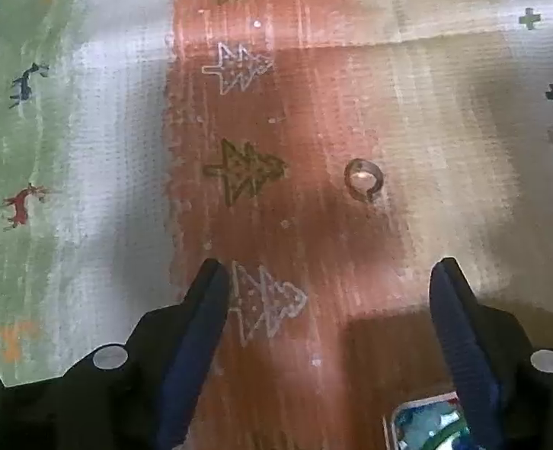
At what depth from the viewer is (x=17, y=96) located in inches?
10.58

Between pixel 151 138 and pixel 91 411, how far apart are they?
0.649 feet

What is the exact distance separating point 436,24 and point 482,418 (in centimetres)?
24.9

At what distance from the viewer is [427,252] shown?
0.222m

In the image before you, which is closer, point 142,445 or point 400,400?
point 142,445

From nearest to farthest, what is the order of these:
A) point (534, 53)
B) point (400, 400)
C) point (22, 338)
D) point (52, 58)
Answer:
point (400, 400)
point (22, 338)
point (534, 53)
point (52, 58)

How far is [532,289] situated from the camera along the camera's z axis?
0.211 metres

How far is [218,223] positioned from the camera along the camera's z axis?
0.230 m

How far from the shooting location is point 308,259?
0.223m

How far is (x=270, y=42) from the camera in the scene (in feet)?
0.863

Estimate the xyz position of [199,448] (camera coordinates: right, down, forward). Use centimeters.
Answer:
(-3.7, 10.3, 19.6)

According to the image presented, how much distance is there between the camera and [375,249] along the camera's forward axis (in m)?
0.224

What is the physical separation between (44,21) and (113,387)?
0.993 ft

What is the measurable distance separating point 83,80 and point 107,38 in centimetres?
3.2

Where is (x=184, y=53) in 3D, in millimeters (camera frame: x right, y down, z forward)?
(-57, -101, 264)

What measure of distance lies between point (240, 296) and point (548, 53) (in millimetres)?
234

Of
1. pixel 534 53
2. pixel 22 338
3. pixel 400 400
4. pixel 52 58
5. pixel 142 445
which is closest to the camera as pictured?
pixel 142 445

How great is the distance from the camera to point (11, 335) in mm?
226

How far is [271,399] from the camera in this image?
0.203 meters

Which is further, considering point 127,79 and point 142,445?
point 127,79

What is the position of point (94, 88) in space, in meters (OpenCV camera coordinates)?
(-0.113, -0.079, 0.263)

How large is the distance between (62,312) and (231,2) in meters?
0.210

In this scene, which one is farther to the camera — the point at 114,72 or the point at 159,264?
the point at 114,72
